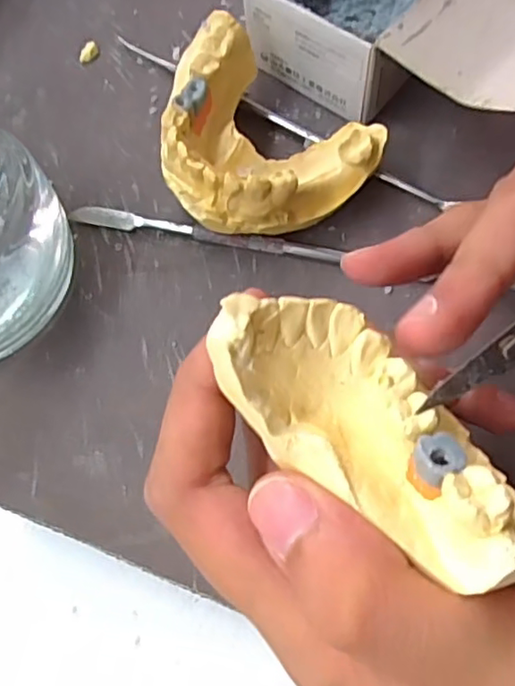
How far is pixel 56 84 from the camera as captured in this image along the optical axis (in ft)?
0.78

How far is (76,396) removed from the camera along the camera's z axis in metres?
0.19

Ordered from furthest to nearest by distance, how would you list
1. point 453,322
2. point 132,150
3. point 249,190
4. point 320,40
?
point 132,150 > point 320,40 > point 249,190 > point 453,322

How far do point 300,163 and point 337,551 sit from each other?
139mm

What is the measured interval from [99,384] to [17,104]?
120 millimetres

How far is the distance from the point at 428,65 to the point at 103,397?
0.14 m

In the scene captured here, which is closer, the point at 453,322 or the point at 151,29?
the point at 453,322

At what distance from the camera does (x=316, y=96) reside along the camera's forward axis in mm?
223

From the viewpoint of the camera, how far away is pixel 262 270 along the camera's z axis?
0.20 metres

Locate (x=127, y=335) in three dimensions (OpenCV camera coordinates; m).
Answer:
(-0.041, -0.002, 0.195)

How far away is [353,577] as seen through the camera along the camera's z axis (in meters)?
0.09

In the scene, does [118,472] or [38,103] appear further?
[38,103]

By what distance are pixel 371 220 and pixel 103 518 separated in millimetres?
128

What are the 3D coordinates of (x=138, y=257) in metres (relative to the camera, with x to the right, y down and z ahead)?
(-0.040, -0.028, 0.206)

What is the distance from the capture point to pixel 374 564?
0.314 ft

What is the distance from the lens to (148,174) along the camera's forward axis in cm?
22.0

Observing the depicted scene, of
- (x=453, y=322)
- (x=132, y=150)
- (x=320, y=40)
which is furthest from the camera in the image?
(x=132, y=150)

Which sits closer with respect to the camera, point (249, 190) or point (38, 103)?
point (249, 190)

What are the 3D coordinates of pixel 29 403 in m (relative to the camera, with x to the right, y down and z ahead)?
(-0.071, 0.019, 0.188)

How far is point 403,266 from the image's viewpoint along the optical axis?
14.0cm

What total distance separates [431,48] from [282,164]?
0.06 metres

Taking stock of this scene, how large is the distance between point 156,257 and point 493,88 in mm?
116

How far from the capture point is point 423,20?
193 mm
